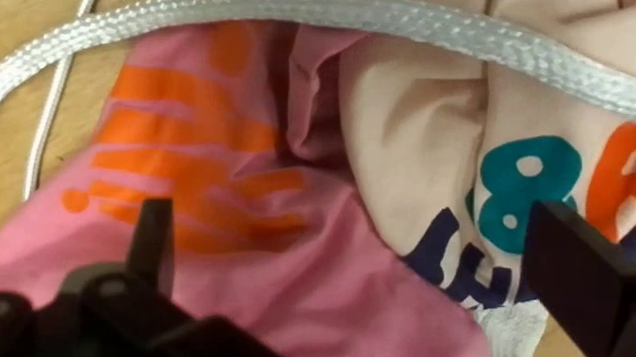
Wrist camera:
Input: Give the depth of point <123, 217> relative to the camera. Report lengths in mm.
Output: 291 millimetres
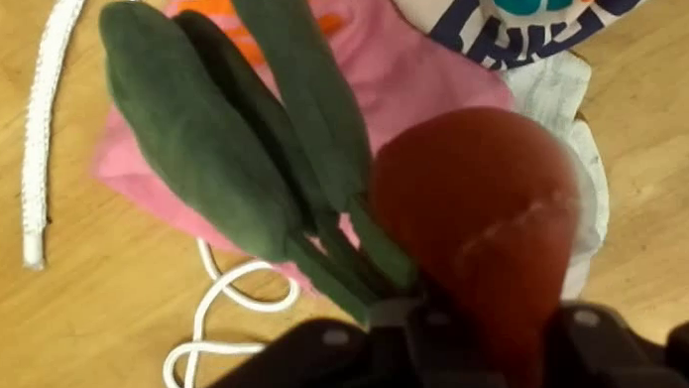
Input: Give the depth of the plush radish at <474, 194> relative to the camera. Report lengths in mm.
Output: 143 millimetres
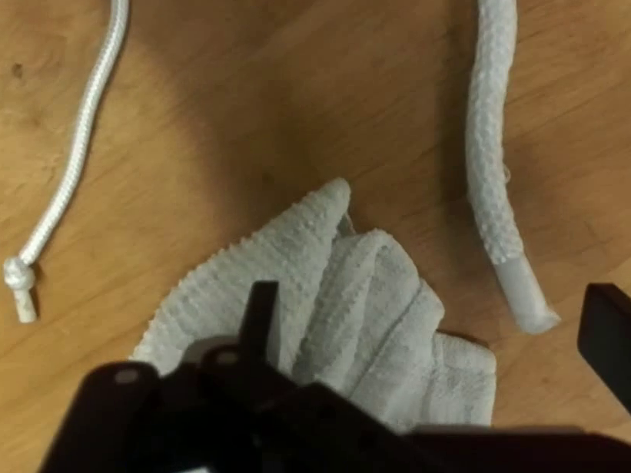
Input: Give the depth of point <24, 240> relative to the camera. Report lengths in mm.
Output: 231 millimetres
